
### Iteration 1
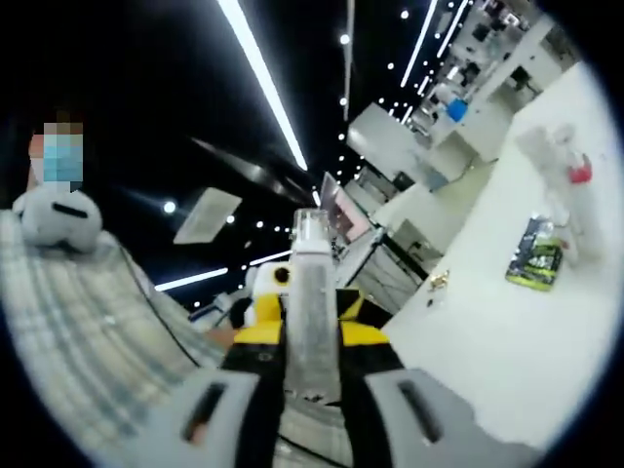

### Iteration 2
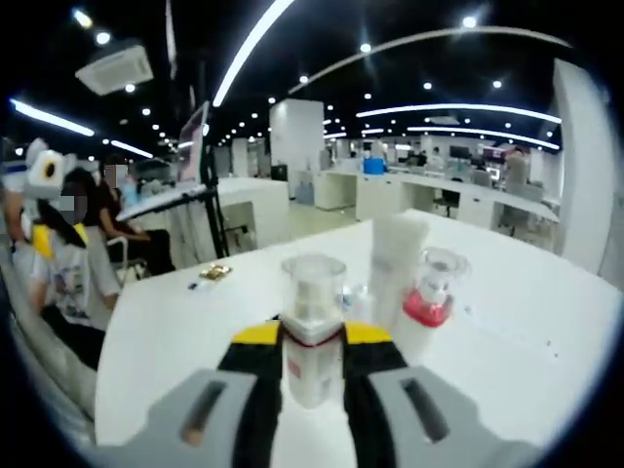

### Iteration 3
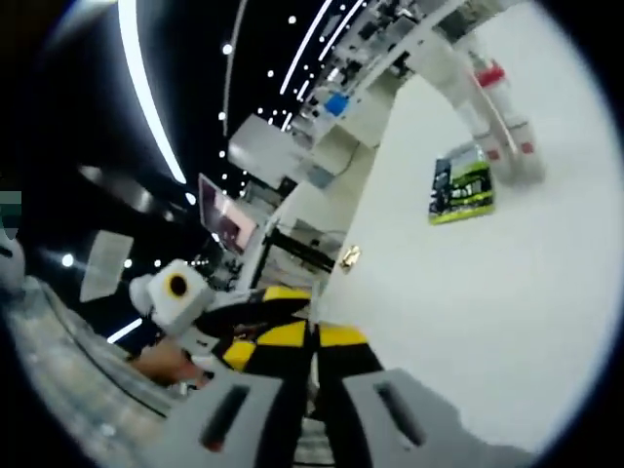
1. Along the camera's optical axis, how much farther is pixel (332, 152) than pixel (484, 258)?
about 329 centimeters
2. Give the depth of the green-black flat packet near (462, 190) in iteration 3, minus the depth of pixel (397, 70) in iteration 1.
-338 centimeters
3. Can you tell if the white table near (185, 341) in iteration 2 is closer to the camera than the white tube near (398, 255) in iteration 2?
no
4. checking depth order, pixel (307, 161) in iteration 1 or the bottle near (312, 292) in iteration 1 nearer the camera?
the bottle near (312, 292) in iteration 1
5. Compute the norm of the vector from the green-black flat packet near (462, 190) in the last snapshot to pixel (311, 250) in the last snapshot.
about 60 centimeters
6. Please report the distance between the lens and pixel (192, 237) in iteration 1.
about 260 centimeters
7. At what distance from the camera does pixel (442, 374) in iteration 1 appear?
about 21 centimeters
